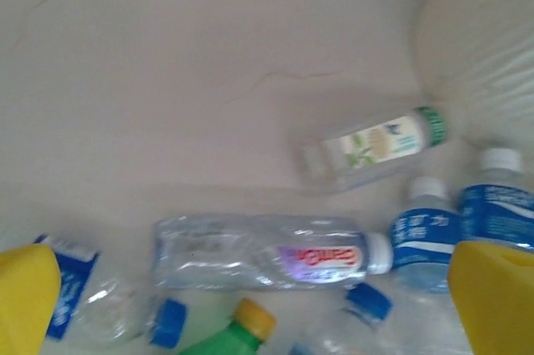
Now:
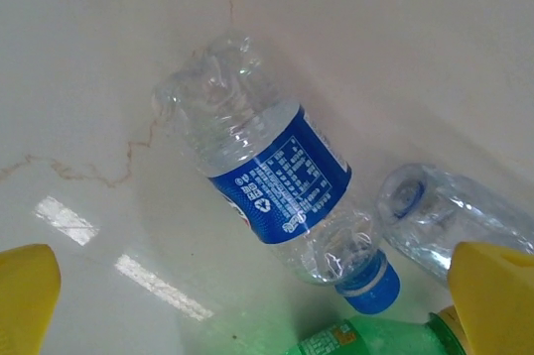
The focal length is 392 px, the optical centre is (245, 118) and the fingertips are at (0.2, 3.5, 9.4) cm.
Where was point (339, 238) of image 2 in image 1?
[99, 307]
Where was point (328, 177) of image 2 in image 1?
[71, 271]
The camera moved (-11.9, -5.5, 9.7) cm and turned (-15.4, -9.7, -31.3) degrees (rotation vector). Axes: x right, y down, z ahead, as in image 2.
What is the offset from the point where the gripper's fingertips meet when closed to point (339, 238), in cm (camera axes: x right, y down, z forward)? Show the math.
Match in image 1: (99, 307)
Lens distortion: small
With the camera's turn undone = (99, 307) rotated by (15.4, 9.7, 31.3) degrees = (134, 115)
Shift in x = 134 - 339 = -205 px
Pixels from centre = 134 - 245 = -111 px
Depth = (focal length * move right - pixels from centre * move ahead) / shift = (392 * (-11.9) - (-111) * 9.7) / (-205) = (-4664.8 - (-1076.7)) / (-205) = -3588.1 / (-205) = 17.5 cm
Right of the camera = (x - centre x) * depth / focal length = (339 - 245) * 17.5 / 392 = 4.2 cm
Down from the camera = (y - centre y) * depth / focal length = (238 - 118) * 17.5 / 392 = 5.4 cm
From the fingertips = (right, down, depth) - fingertips = (4.2, 5.4, 17.5) - (0.2, 3.5, 9.4) = (4.0, 1.9, 8.1) cm
Would the fingertips close on that exact spot? no
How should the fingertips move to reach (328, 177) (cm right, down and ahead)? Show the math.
Match in image 1: (71, 271)
Lens distortion: small
With the camera's turn undone = (71, 271) rotated by (15.4, 9.7, 31.3) degrees = (126, 75)
Shift in x = 126 - 328 = -202 px
Pixels from centre = 126 - 245 = -119 px
Depth = (focal length * move right - pixels from centre * move ahead) / shift = (392 * (-11.9) - (-119) * 9.7) / (-202) = (-4664.8 - (-1154.3)) / (-202) = -3510.5 / (-202) = 17.4 cm
Right of the camera = (x - centre x) * depth / focal length = (328 - 245) * 17.4 / 392 = 3.7 cm
Down from the camera = (y - centre y) * depth / focal length = (177 - 118) * 17.4 / 392 = 2.6 cm
From the fingertips = (right, down, depth) - fingertips = (3.7, 2.6, 17.4) - (0.2, 3.5, 9.4) = (3.5, -0.9, 8.0) cm
Would the fingertips close on that exact spot? no
